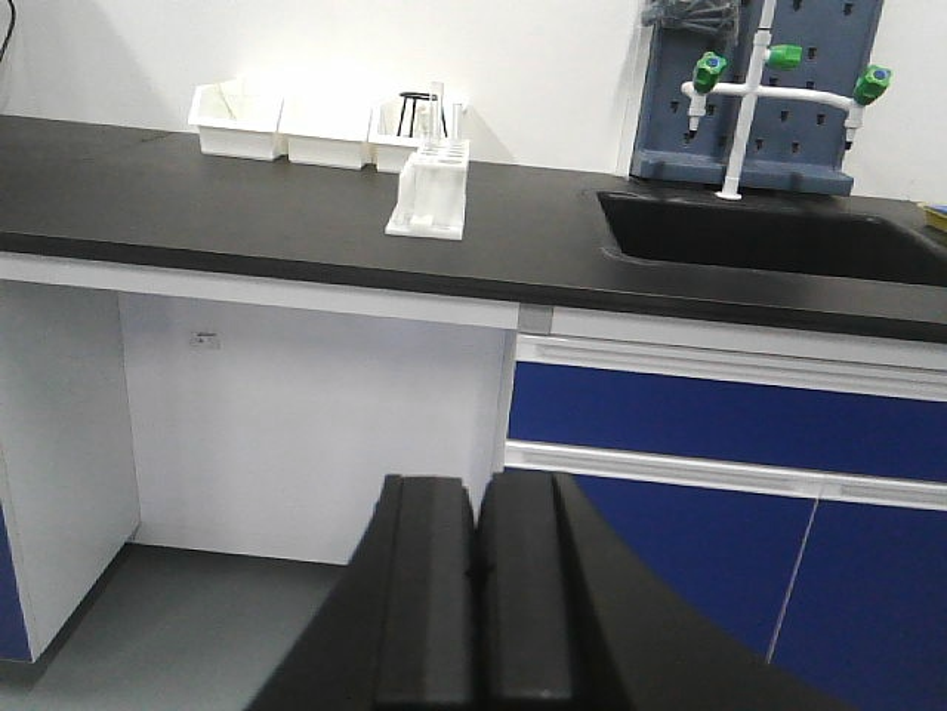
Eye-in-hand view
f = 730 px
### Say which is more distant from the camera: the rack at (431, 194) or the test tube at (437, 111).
The test tube, I'd say.

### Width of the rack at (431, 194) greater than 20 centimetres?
No.

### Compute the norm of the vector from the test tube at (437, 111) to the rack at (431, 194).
Around 47.2 centimetres.

